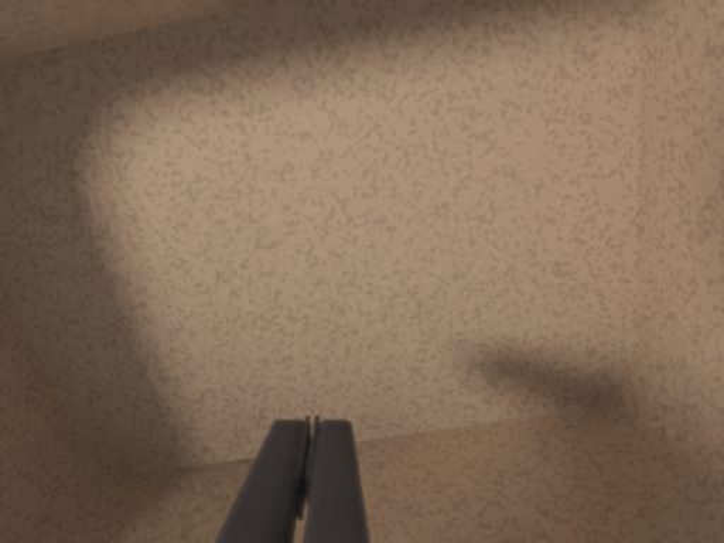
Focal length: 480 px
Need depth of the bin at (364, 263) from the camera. 14.0 cm
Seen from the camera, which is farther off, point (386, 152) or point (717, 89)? point (386, 152)
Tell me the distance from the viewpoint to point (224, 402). 15.7 cm
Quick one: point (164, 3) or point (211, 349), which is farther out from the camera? point (211, 349)
